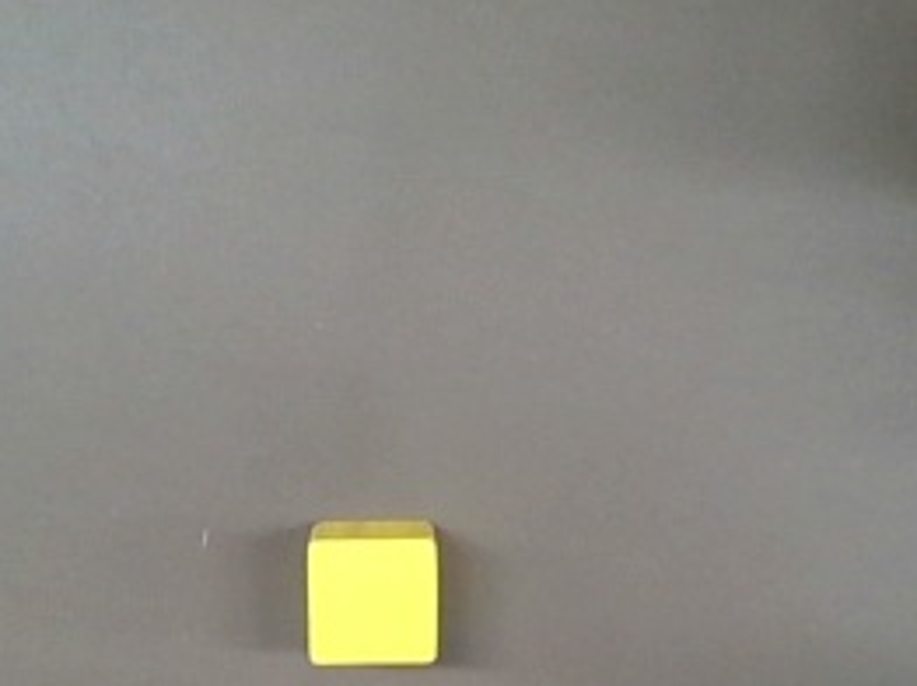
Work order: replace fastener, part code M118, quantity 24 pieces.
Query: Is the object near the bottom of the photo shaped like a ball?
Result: No, it's a cube.
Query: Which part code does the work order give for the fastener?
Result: The work order gives the part code M118.
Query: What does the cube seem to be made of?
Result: It seems to be made of painted wood or plastic.
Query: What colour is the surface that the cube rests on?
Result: Brownish grey.
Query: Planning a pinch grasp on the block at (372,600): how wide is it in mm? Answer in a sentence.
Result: Measured across, the block at (372,600) comes to 52 mm.
